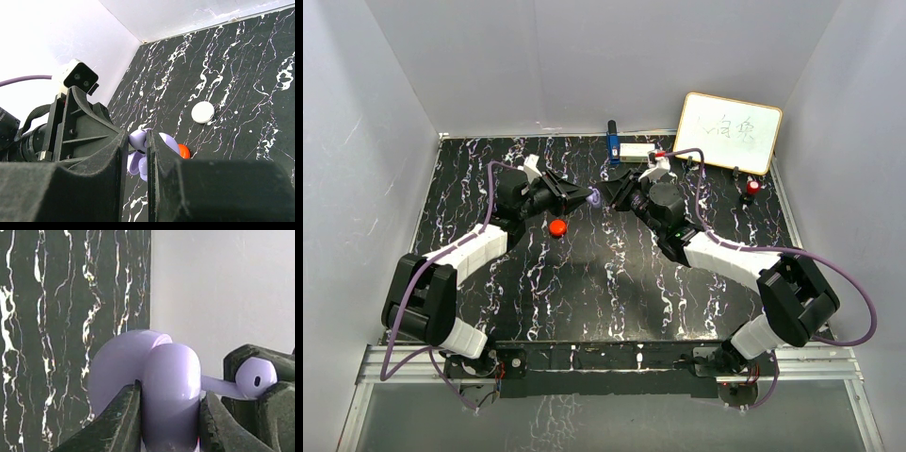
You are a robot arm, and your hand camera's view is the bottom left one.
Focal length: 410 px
depth to the lilac case at pixel (128, 365): 14.9 cm
nearer item, the lilac earbud at pixel (254, 373) vs the point at (183, 335): the lilac earbud at pixel (254, 373)
closest to lens, the point at (51, 268) or the point at (292, 231): the point at (51, 268)
